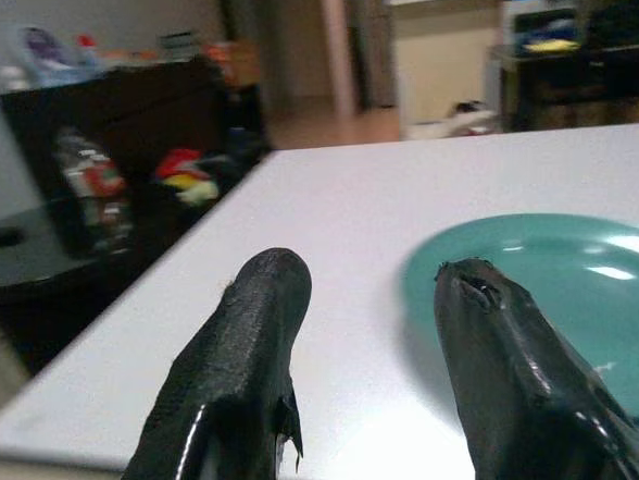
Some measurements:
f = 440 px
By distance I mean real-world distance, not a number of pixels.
d(point x=378, y=437, point x=614, y=347) ... 16 cm.
point x=378, y=437 camera distance ... 24 cm.
point x=506, y=223 depth ... 36 cm.
